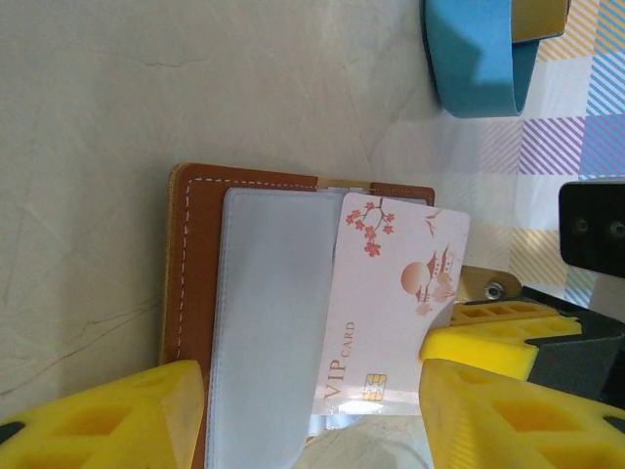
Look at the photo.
Of the two, the spot at <478, 421> and the spot at <282, 332>, which is closest to the camera?
A) the spot at <478, 421>
B) the spot at <282, 332>
Answer: A) the spot at <478, 421>
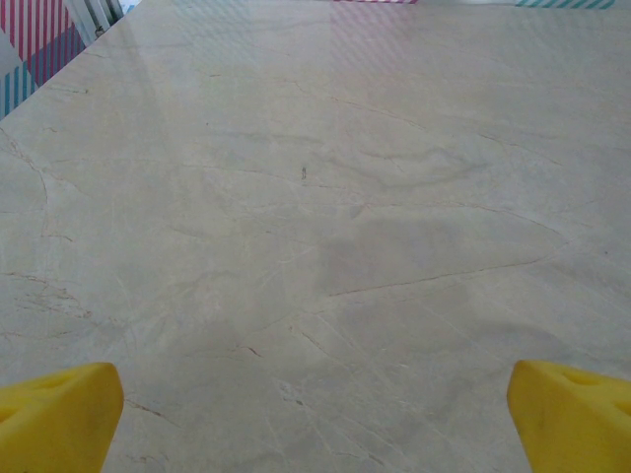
Of the two, the spot at <202, 101> and the spot at <180, 369>, which is closest to the camera?
A) the spot at <202, 101>
B) the spot at <180, 369>
Answer: B) the spot at <180, 369>
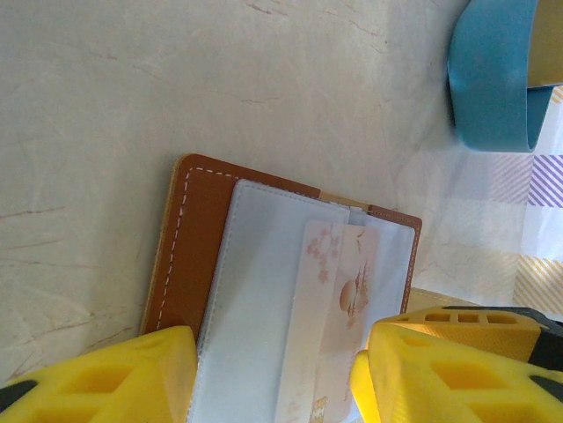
Of the two, the spot at <506, 365> and the spot at <344, 18>, which is closest to the camera?
A) the spot at <506, 365>
B) the spot at <344, 18>
Answer: A) the spot at <506, 365>
